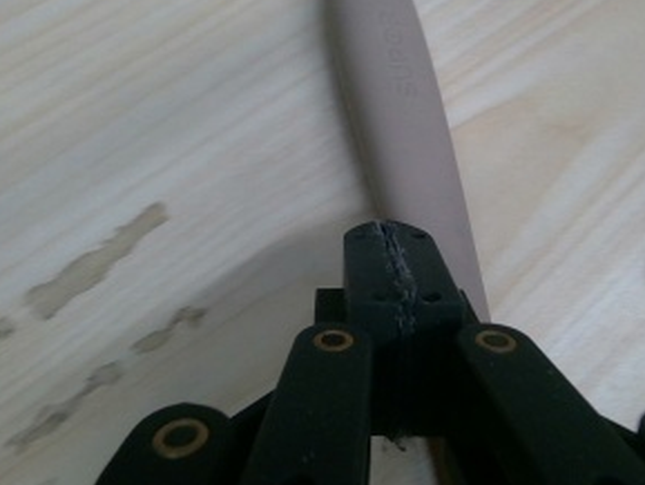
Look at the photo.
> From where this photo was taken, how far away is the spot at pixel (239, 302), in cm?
11.9 cm
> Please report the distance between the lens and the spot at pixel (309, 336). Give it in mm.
74 mm
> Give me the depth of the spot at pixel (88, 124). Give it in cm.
12.5 cm
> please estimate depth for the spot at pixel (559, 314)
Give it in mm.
120 mm
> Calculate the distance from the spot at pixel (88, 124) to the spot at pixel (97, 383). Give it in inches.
2.5 in
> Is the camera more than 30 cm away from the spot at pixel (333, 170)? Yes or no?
no
